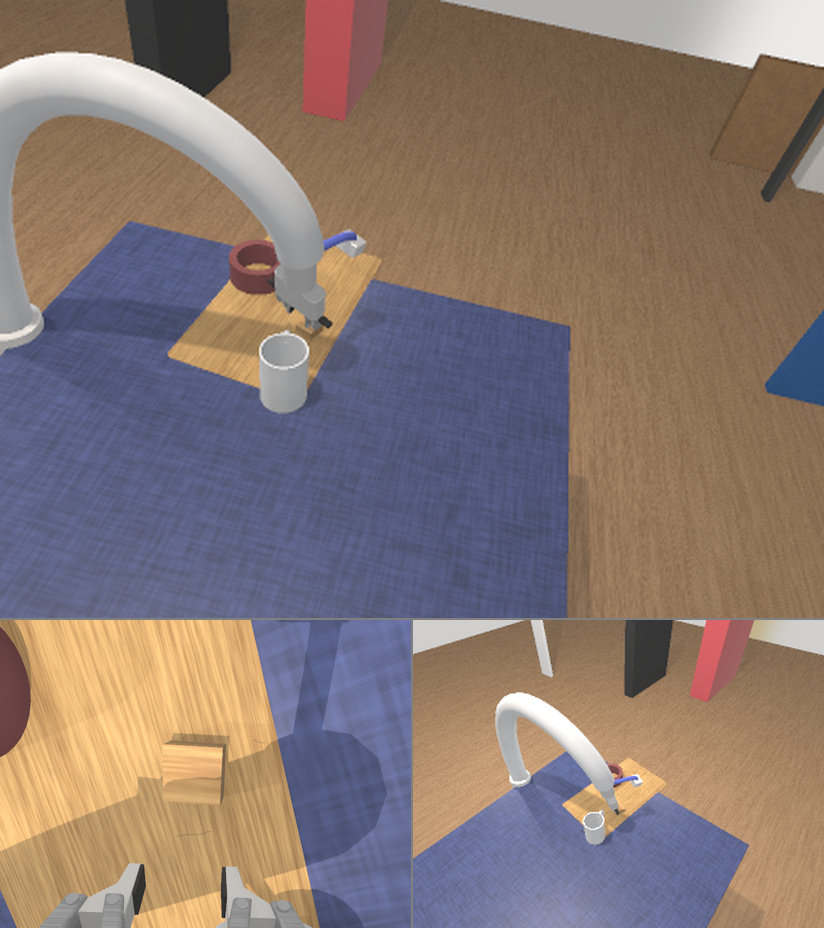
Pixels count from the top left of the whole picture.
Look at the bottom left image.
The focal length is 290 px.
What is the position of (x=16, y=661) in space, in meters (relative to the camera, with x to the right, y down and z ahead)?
(-0.118, -0.071, 0.184)

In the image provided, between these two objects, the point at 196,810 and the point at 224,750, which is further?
the point at 196,810

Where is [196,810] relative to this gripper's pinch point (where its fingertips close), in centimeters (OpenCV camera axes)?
(0.4, -2.2, 5.9)

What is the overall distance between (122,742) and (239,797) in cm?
8.2

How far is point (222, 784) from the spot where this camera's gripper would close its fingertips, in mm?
61

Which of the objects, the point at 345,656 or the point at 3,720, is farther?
the point at 3,720

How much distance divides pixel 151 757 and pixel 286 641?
0.103m

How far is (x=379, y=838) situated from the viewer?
175 millimetres

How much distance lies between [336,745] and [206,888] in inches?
4.92

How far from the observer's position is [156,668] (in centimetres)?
17.5

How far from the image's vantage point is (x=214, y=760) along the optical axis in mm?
164

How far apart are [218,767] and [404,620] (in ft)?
0.390

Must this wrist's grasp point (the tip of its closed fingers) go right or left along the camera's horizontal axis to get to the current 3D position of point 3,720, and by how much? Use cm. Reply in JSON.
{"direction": "left", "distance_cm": 11.2}

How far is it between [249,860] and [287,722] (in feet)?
0.299

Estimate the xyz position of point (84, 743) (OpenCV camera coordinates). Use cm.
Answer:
(-8.0, -2.0, 19.4)

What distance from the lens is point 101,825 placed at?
0.207 metres

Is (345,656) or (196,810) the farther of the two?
(196,810)

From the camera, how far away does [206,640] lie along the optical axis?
166mm

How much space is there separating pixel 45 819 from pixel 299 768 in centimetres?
18.0

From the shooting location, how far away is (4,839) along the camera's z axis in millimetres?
226

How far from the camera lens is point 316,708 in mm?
164

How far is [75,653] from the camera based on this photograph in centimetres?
18.1

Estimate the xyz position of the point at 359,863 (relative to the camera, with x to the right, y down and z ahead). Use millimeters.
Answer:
(94, 55, 180)

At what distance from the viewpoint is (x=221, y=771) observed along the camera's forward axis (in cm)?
16.4
